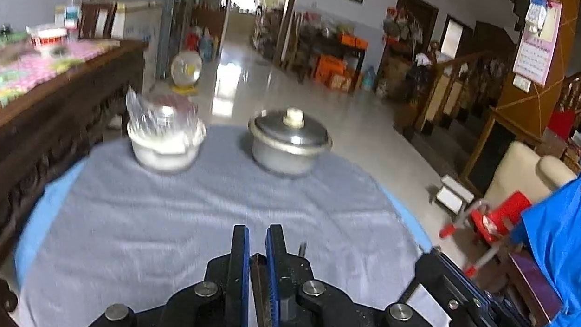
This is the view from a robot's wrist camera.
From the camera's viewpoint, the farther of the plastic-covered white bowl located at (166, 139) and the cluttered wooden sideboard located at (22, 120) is the plastic-covered white bowl.
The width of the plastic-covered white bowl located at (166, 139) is 0.183 m.
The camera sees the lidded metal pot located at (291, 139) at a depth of 0.668 m.
